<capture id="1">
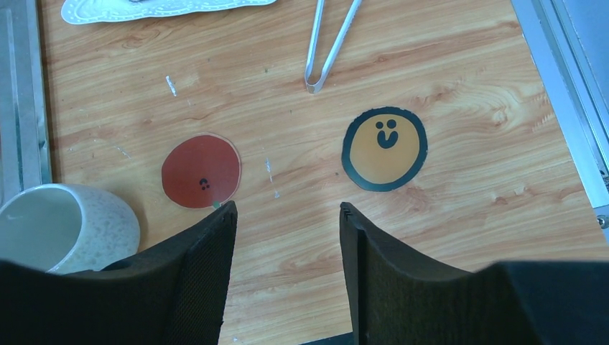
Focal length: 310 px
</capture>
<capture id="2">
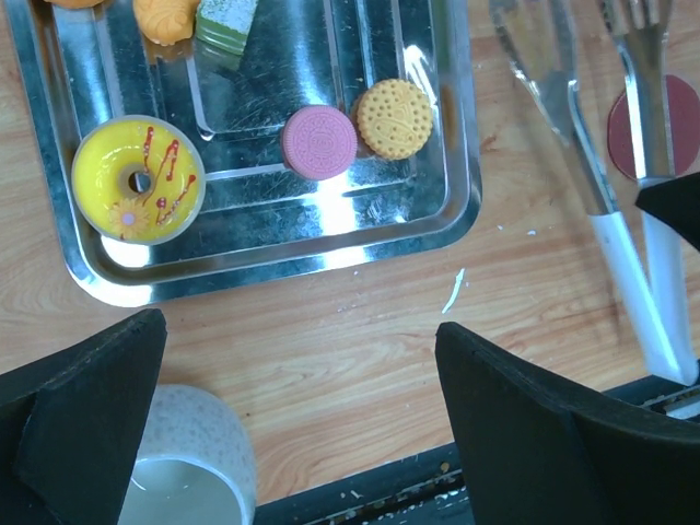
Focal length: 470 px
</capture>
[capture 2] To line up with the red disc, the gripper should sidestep right.
